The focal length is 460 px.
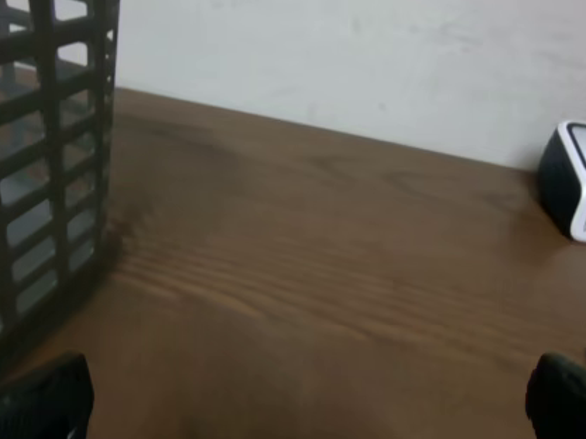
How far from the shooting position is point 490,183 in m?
0.54

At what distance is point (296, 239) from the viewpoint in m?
0.39

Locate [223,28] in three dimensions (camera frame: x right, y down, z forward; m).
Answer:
(-0.085, -0.233, 0.559)

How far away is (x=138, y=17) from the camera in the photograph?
1.866ft

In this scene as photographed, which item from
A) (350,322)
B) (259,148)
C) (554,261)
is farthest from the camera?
(259,148)

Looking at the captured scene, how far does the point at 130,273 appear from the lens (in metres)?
0.33

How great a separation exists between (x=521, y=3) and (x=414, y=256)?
0.32m

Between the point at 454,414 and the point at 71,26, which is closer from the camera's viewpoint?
the point at 71,26

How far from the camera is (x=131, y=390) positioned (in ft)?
0.84

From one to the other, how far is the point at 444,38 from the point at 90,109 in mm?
429

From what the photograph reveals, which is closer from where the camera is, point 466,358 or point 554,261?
point 466,358

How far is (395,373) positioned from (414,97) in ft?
1.25

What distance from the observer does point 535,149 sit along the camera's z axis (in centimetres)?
57.4

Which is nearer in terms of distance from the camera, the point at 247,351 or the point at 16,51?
the point at 16,51

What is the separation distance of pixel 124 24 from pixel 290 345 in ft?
1.57

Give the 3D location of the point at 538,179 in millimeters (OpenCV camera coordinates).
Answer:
(293, -48, 534)

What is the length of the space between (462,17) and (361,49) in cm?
11.8

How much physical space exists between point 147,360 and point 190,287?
0.221 feet

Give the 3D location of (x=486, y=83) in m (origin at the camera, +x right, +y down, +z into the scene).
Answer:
(0.233, -0.163, 0.541)

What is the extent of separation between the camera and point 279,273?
0.35 meters

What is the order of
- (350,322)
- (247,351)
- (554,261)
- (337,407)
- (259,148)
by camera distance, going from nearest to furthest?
(337,407), (247,351), (350,322), (554,261), (259,148)

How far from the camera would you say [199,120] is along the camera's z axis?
22.24 inches

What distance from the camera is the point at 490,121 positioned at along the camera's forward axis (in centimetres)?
56.4
